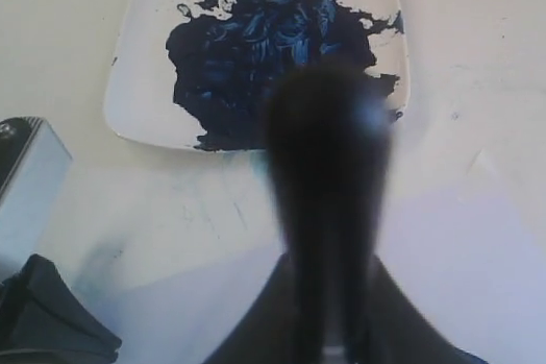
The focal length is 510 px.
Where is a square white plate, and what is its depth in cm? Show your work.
Position in the image: (256, 11)
Edge pixels: (116, 52), (404, 38)
Size in the image = √((404 - 116)² + (52 - 38)²) = 288 px
Real size ≈ 24.7 cm
Depth = focal length · real size / size in the image = 510 · 24.7 / 288 = 43.7 cm
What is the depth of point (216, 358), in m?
0.08
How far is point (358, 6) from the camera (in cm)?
47.1
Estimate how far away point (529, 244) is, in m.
0.34
